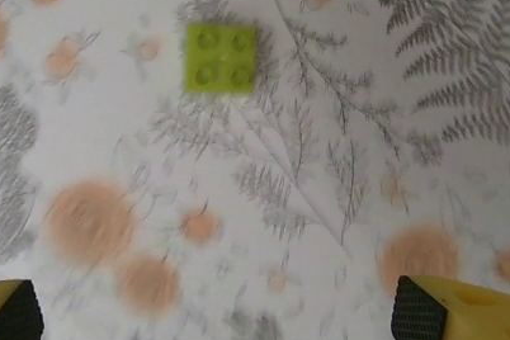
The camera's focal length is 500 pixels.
claw tip to the single lime brick located at (222, 56) distance: 14.7 cm
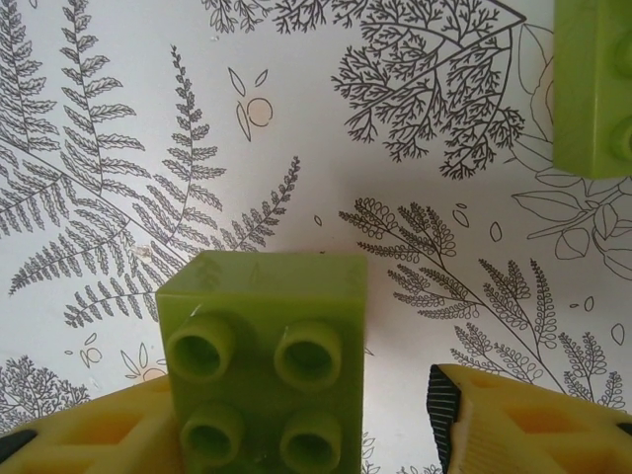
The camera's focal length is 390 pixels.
claw tip to the lime brick located at (262, 326) distance: 3.9 cm
